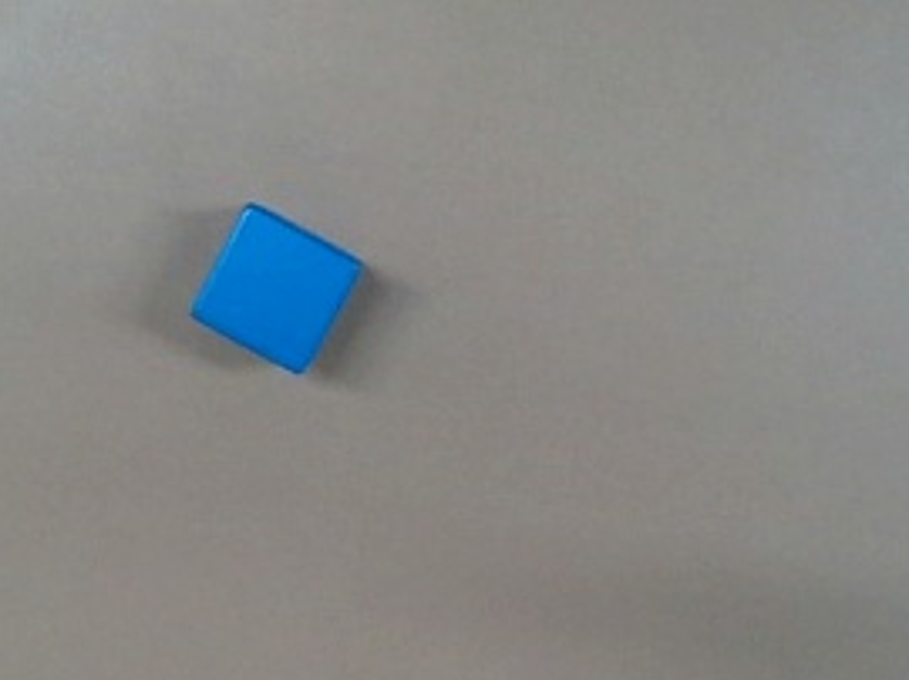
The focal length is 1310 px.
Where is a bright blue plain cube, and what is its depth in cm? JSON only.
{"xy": [274, 294], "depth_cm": 50.0}
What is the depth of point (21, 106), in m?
0.535
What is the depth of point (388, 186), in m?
0.540
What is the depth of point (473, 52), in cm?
53.1
